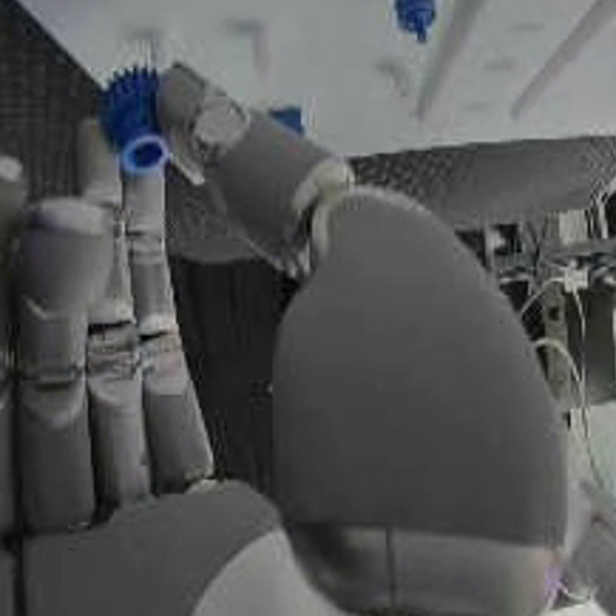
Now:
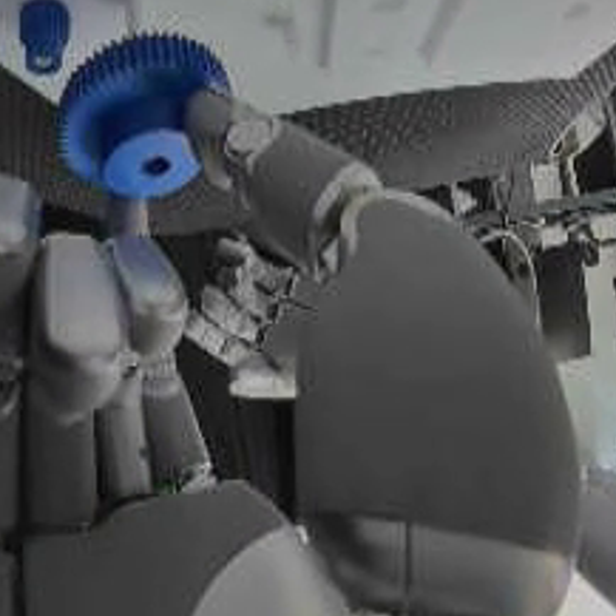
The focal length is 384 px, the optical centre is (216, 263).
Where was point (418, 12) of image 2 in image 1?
[522, 74]
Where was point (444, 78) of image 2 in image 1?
[525, 132]
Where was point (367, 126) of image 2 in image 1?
[435, 168]
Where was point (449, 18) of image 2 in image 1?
[547, 80]
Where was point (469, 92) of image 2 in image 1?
[541, 145]
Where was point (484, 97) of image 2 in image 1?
[552, 150]
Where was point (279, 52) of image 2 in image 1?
[383, 99]
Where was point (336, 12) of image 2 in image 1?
[451, 68]
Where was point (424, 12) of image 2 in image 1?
[527, 74]
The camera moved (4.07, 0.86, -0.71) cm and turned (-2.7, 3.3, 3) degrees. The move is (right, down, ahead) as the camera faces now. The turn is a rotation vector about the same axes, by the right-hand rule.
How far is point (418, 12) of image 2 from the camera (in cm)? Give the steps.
In image 1: (522, 74)
Lens distortion: too large to triangulate
Estimated depth ≈ 15.9 cm
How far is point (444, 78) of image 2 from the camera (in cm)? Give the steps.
In image 1: (525, 132)
Lens distortion: too large to triangulate
Estimated depth ≈ 22.9 cm
